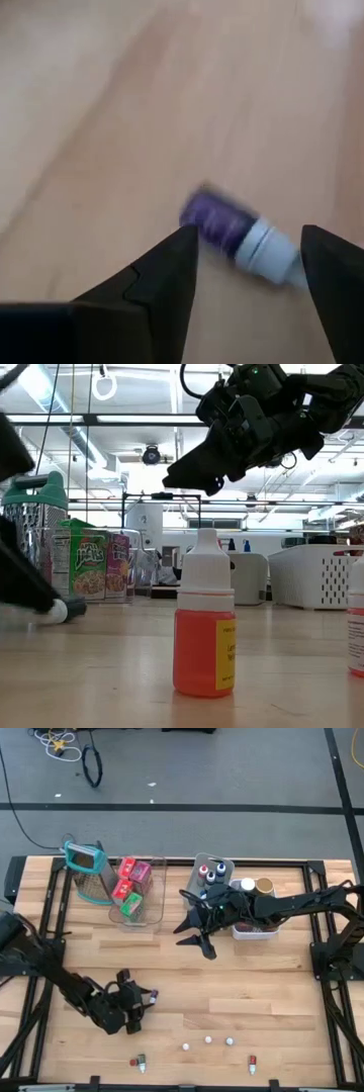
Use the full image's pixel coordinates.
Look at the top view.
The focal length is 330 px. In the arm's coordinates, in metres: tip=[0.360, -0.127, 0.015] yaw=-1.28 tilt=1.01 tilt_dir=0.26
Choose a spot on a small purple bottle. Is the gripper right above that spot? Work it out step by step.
Small purple bottle: pixel (240, 233)
Spot straight below the gripper: (250, 249)
Offset right in the image ≈ -0.004 m
Offset up in the image ≈ 0.005 m
Image right, in the arm's axes = (cos(yaw), sin(yaw)) = (cos(-1.28), sin(-1.28)) = (0.287, -0.958)
Image up, in the arm's axes = (-sin(yaw), cos(yaw)) = (0.958, 0.287)
Move = offset right × image right + offset up × image up = -0.004 × (0.287, -0.958) + 0.005 × (0.958, 0.287) = (0.004, 0.005) m
Target = tip + move = (0.360, -0.127) + (0.004, 0.005) = (0.364, -0.122) m
Distance to move = √(0.004² + 0.005²) = 0.006 m
Lined up (within 0.02 m)? 0.006 < 0.02, so yes
